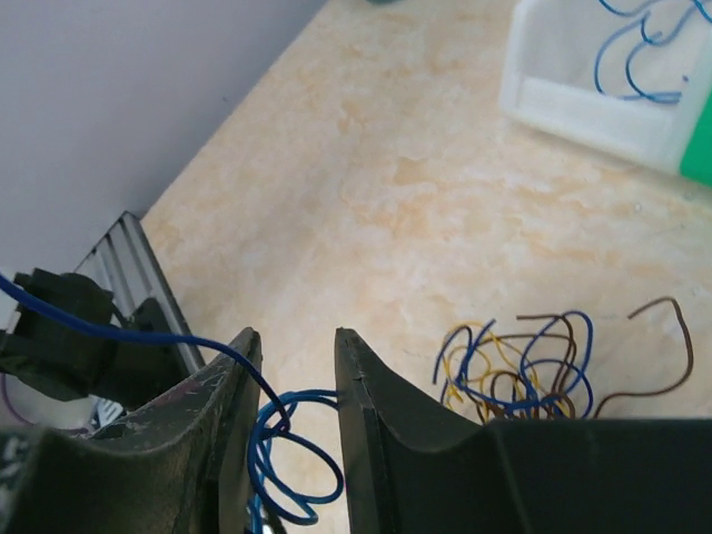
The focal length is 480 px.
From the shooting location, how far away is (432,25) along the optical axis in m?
0.473

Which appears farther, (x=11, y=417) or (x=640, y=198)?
(x=11, y=417)

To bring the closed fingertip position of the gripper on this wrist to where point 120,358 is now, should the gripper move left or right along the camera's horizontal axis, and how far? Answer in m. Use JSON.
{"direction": "left", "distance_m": 0.183}

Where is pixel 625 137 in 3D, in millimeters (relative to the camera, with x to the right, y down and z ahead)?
(145, -70, 272)

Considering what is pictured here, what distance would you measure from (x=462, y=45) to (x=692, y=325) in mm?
302

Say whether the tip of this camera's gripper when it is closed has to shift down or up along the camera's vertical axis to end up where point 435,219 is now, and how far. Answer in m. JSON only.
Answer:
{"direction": "up", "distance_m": 0.056}

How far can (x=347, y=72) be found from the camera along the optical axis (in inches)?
20.32

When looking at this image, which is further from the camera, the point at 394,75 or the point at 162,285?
the point at 162,285

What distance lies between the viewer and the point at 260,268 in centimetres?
44.4

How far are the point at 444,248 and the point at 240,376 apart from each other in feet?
0.852

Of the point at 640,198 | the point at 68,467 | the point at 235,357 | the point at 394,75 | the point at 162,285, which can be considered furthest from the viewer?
the point at 162,285

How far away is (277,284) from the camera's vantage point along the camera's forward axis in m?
0.422

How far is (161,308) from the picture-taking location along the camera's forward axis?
0.500 m

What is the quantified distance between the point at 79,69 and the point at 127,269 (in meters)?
0.246

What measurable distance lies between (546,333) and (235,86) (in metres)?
0.545

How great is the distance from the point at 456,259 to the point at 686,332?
134mm

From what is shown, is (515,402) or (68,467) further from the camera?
(515,402)

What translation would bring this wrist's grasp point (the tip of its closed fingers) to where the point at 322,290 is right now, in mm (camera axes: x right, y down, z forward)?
(-11, -2, 242)

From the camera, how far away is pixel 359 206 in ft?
1.350

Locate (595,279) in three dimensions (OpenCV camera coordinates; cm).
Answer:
(13.4, 0.7, 28.2)

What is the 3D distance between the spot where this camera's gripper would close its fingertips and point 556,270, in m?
0.202

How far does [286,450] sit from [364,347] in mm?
245

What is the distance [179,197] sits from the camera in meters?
0.596

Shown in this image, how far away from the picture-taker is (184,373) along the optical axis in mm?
425

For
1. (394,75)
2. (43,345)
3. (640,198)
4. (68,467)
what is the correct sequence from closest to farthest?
(68,467)
(640,198)
(43,345)
(394,75)

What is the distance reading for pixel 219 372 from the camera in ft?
0.333

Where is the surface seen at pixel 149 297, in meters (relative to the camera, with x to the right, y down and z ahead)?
(-0.233, 0.034, 0.524)
